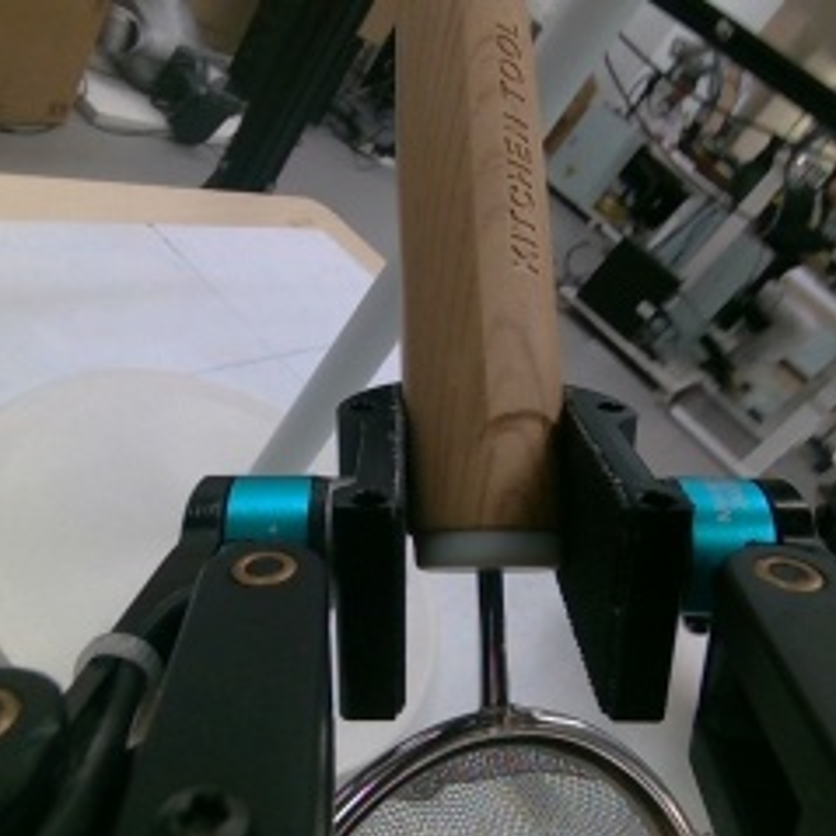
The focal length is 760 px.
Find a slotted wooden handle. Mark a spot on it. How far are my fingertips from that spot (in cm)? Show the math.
Where the fingertips would meet: pixel (470, 469), depth ~ 11.4 cm
Slotted wooden handle: pixel (480, 341), depth ~ 10.1 cm
Ahead = object depth - fingertip depth = 10.1 - 11.4 = -1.3 cm
Right of the fingertips ~ 0.0 cm
Down from the fingertips ~ -1.8 cm
Total distance = sqrt(ahead**2 + right**2 + down**2) = sqrt((-1.3)**2 + 0.0**2 + (-1.8)**2) = 2.2 cm
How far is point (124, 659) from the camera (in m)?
0.066
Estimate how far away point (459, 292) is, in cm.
10.6
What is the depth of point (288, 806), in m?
0.046
